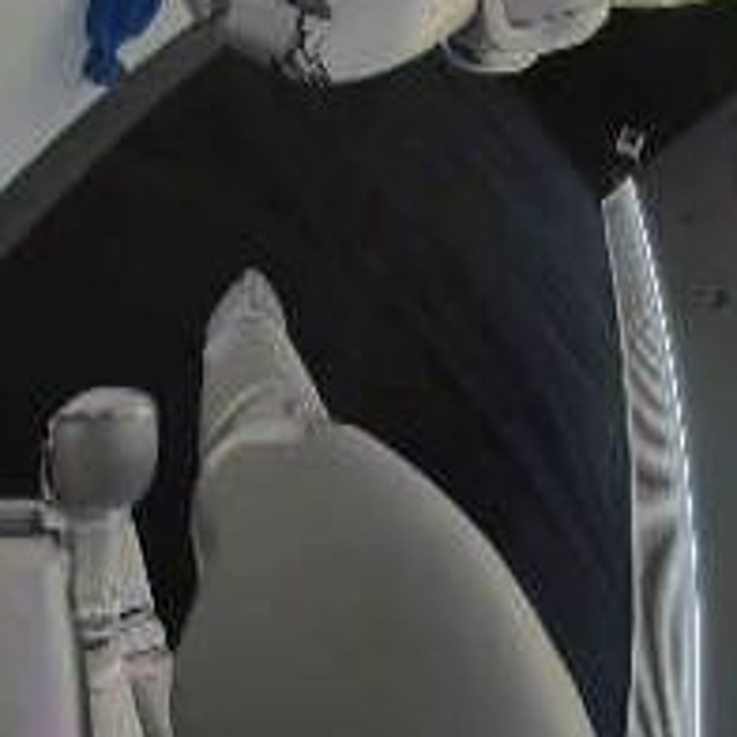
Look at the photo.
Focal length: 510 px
**Distance of the surface at (43, 62) from the lens? Answer in a sentence.**
The surface at (43, 62) appears at a camera distance of 210 mm.

**Do you think the surface at (5, 43) or the surface at (5, 114) is closer to the camera? Answer in a sentence.**
Comparing how far the surface at (5, 43) and the surface at (5, 114) are from the camera, the nearer is the surface at (5, 43).

**What's the distance from my viewpoint to the surface at (47, 118)? Answer in a sentence.**
By my estimate, the surface at (47, 118) is 250 mm from the camera.

**how far between the surface at (43, 62) and the surface at (47, 118)
Answer in a sentence.**
The distance from the surface at (43, 62) to the surface at (47, 118) is 47 mm.

